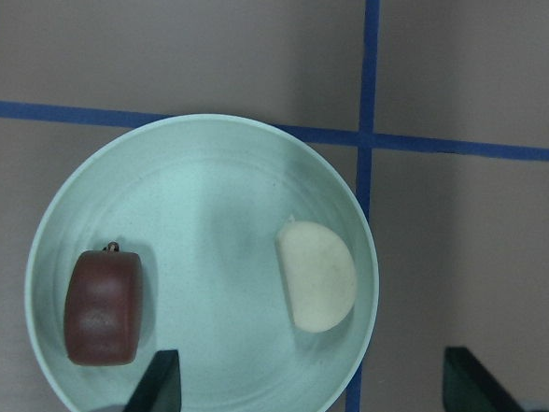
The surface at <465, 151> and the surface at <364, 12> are 4.6 in apart.
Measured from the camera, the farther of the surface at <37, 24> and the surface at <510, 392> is the surface at <510, 392>.
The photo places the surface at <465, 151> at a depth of 11.6 in.
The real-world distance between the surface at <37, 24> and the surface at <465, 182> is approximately 11.4 in.
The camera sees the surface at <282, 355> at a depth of 10.7 in.
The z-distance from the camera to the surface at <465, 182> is 11.6 in.
